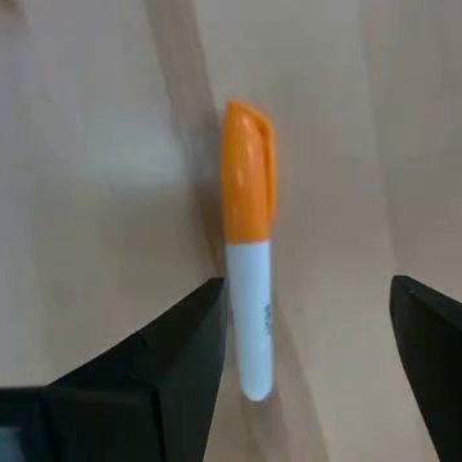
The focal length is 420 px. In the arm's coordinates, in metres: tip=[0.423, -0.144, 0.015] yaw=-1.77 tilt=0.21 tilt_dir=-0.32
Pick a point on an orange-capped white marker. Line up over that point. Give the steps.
Orange-capped white marker: at (249, 257)
Going straight down, the gripper lands at: (309, 281)
Error right in the image ~ -0.018 m
Error up in the image ~ 0.011 m
Image right, in the arm's axes = (cos(yaw), sin(yaw)) = (cos(-1.77), sin(-1.77)) = (-0.198, -0.980)
Image up, in the arm's axes = (-sin(yaw), cos(yaw)) = (0.980, -0.198)
Move = error right * image right + error up * image up = -0.018 * (-0.198, -0.980) + 0.011 * (0.980, -0.198) = (0.014, 0.015) m
Goal = tip + move = (0.423, -0.144) + (0.014, 0.015) = (0.437, -0.129) m
Distance to move = sqrt(0.014**2 + 0.015**2) = 0.021 m
Lined up before the move (within 0.02 m)? 0.021 >= 0.02, so no
